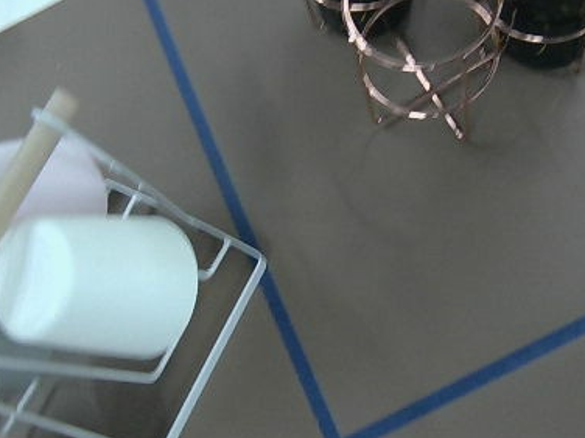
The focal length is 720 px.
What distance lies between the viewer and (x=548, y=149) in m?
0.495

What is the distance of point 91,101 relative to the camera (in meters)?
0.603

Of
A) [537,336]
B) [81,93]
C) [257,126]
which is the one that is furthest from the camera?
[81,93]

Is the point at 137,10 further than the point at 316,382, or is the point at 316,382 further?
the point at 137,10

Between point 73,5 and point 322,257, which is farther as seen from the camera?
point 73,5

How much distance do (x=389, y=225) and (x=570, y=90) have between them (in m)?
0.162

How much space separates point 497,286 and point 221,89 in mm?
264

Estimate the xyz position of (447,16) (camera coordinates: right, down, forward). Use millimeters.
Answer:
(119, -156, 549)

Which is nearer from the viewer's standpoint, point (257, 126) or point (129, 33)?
point (257, 126)

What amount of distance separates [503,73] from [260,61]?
189 millimetres

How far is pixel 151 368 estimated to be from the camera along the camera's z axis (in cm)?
50.9

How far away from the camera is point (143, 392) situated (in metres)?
0.506

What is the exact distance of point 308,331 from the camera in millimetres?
493

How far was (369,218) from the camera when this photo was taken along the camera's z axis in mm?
510

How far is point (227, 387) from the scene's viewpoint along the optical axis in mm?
493

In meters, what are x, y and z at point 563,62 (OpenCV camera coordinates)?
(0.194, -0.112, 0.505)

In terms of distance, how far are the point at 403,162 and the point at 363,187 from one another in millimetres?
34

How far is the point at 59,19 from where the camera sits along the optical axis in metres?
0.640

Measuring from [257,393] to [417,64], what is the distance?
26.8 cm

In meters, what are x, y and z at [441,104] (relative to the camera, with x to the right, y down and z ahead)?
(0.109, -0.084, 0.523)

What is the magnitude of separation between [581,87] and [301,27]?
0.221 meters

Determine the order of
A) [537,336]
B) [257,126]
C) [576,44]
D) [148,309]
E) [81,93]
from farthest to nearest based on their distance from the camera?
[81,93], [257,126], [576,44], [537,336], [148,309]

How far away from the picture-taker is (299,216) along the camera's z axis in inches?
20.65
